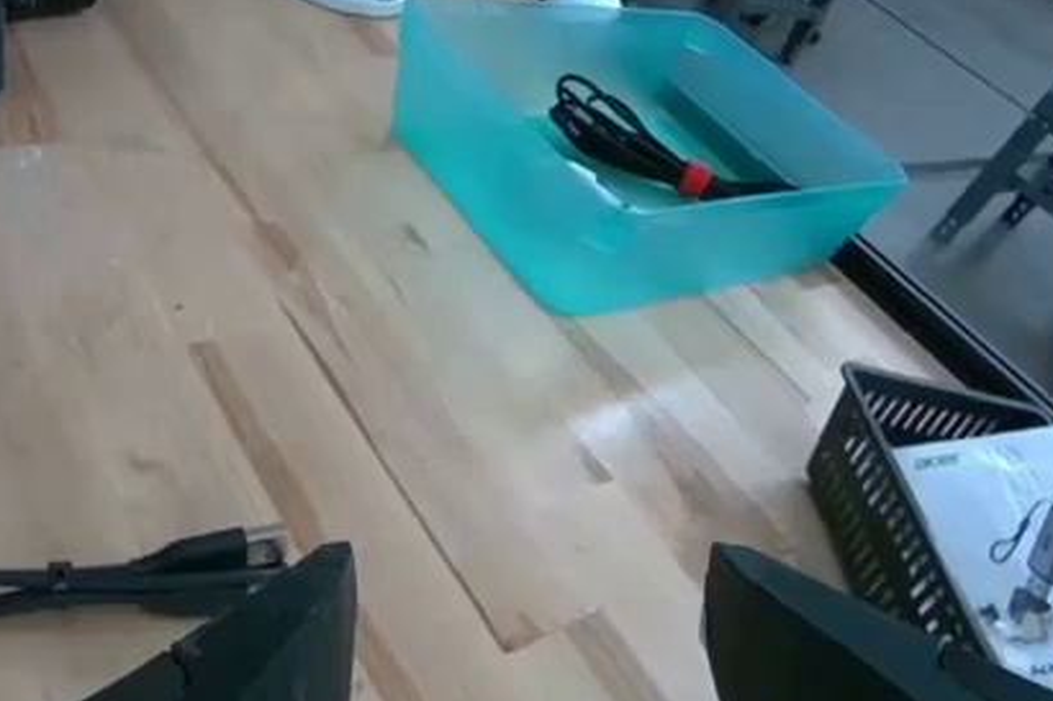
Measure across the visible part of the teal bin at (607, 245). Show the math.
True span: about 27.9 cm
Edge pixels: (403, 146), (900, 184)
Apparent span = sqrt((900 - 403)^2 + (184 - 146)^2) = 498 px
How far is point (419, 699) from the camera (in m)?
0.25
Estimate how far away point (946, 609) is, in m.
0.28
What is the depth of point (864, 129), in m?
3.15
